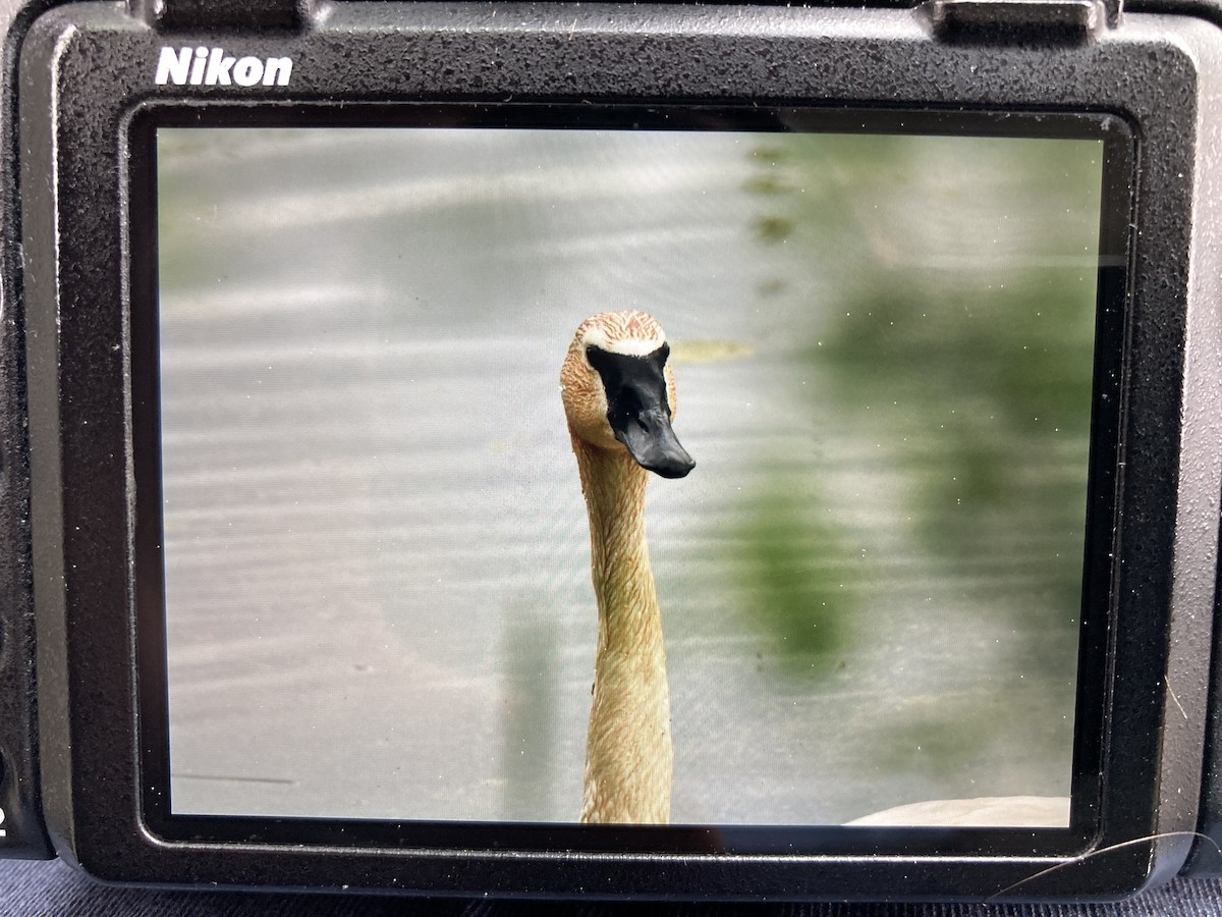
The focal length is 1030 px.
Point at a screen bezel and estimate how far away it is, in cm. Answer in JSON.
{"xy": [574, 830], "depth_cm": 7.3}
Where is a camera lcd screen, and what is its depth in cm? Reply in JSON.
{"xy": [753, 558], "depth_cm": 7.2}
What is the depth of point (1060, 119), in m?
0.069
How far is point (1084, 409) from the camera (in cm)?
7.0
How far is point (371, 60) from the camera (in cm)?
6.9
